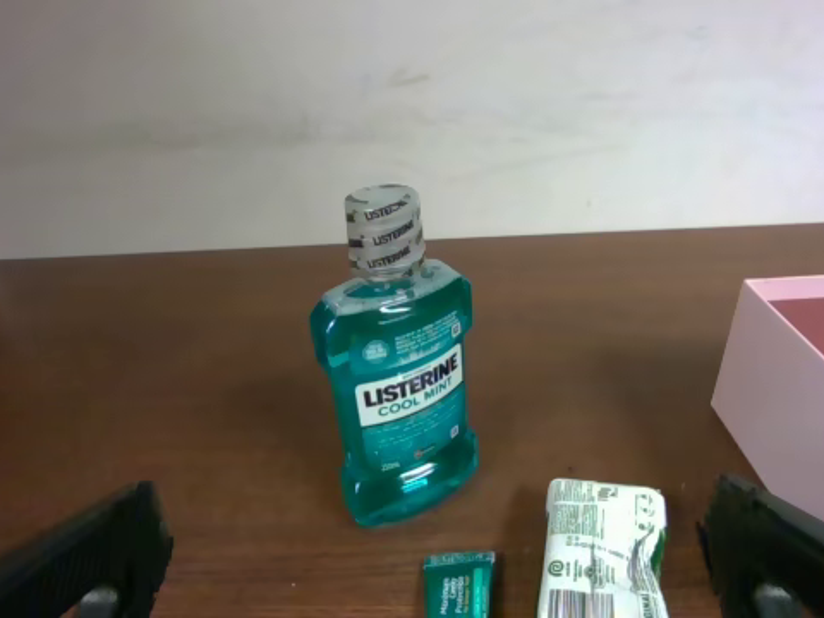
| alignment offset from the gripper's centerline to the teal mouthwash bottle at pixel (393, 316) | 1.9 centimeters to the left and 3.5 centimeters down |
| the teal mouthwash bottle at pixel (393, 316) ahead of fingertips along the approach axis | 14.2 centimeters |
